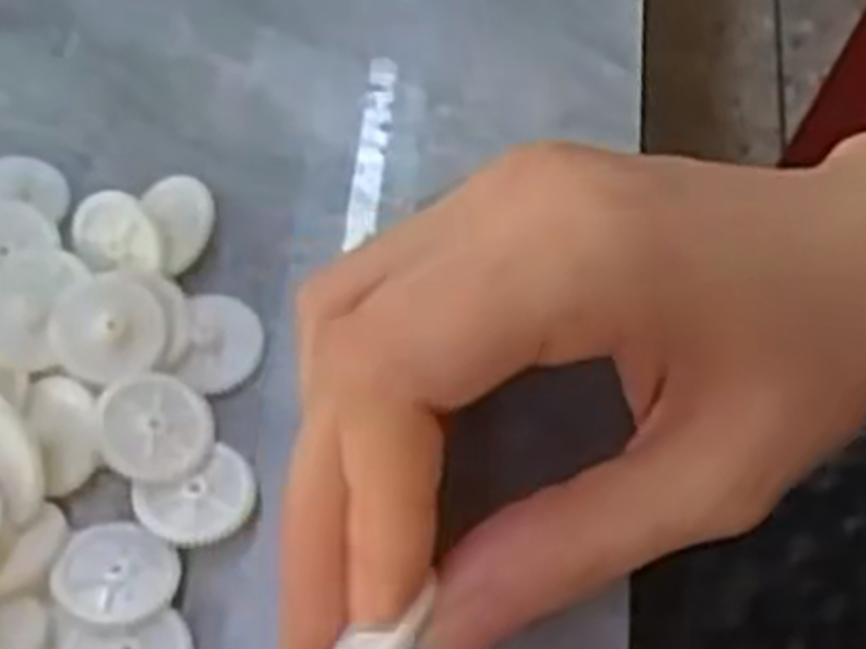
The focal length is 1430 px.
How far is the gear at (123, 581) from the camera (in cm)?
25.9
